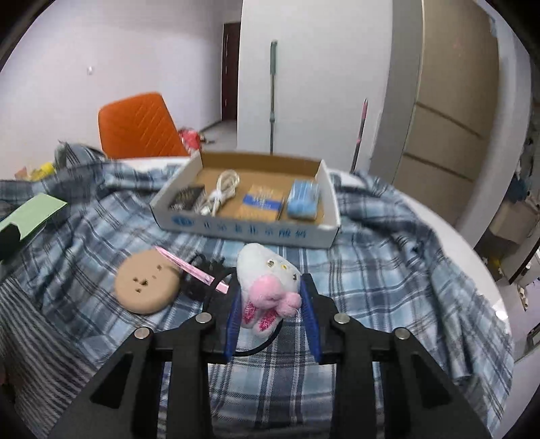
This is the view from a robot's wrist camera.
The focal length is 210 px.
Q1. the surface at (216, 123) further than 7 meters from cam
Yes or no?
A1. No

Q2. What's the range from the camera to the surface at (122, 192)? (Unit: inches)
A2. 11.7 inches

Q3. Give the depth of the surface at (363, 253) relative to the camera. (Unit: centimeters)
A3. 25.5 centimeters

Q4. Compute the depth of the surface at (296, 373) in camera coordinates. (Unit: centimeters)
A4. 14.2 centimeters

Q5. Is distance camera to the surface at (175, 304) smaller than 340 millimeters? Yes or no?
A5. Yes

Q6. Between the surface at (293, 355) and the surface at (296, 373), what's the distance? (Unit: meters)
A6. 0.018 meters

